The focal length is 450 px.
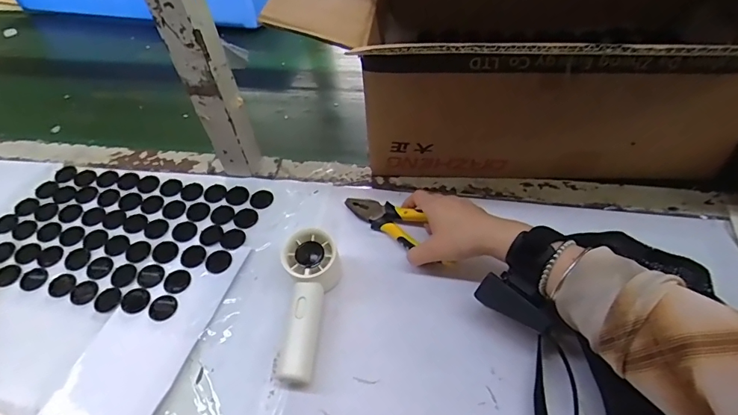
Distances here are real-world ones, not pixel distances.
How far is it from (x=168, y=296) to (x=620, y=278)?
442mm

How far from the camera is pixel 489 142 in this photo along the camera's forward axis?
661 millimetres

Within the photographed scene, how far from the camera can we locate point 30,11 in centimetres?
97.3

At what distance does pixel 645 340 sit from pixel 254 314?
35.4cm

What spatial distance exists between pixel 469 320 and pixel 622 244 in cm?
18.3

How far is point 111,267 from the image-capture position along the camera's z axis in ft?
1.732

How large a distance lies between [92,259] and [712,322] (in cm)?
60.9

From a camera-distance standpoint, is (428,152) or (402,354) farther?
(428,152)

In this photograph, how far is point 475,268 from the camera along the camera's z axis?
0.467m

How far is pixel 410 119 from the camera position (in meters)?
0.514

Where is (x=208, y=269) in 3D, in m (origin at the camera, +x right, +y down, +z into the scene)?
(-0.184, 0.072, 0.513)

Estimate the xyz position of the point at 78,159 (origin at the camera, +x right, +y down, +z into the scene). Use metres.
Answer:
(-0.419, -0.070, 0.645)

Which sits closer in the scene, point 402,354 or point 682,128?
point 402,354

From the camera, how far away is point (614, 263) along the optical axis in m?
0.347

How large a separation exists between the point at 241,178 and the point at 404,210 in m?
0.229

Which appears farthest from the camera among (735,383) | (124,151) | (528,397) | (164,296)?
(124,151)

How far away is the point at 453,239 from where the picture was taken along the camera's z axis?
1.475ft

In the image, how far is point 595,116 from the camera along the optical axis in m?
0.513

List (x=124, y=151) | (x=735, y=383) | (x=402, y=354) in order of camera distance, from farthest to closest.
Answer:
(x=124, y=151), (x=402, y=354), (x=735, y=383)

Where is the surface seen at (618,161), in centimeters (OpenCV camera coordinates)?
(40.2, -7.4, 71.9)

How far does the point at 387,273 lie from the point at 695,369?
11.19 inches

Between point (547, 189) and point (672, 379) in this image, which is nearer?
point (672, 379)

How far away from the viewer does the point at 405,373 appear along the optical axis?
430mm
